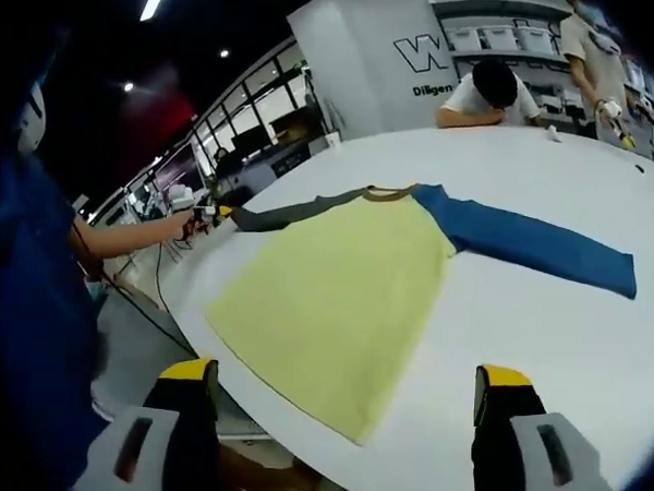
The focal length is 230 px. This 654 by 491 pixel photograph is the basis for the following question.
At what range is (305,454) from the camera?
0.14 metres

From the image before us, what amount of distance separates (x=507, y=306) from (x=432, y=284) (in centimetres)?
9.5

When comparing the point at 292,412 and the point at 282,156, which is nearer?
the point at 292,412

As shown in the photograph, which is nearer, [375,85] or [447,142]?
[447,142]

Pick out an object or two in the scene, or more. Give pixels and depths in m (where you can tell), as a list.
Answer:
- white table (586, 358)
- shirt (336, 306): 0.282 m

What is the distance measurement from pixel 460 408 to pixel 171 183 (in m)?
1.24

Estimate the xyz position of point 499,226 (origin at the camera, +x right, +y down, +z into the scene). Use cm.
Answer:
(25.1, -3.2, 26.7)

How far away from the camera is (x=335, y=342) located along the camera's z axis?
0.783 feet

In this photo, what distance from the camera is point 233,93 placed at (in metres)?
3.85

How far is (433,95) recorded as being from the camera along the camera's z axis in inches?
78.96

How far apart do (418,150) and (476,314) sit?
0.65m

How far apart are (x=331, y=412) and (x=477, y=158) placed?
2.115ft

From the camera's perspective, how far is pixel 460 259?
261 millimetres

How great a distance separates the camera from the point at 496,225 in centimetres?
27.2

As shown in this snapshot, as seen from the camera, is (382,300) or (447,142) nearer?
(382,300)

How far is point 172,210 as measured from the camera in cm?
51.8

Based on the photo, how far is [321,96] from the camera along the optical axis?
7.664 feet

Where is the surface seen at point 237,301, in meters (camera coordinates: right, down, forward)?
(-0.157, 0.096, 0.372)
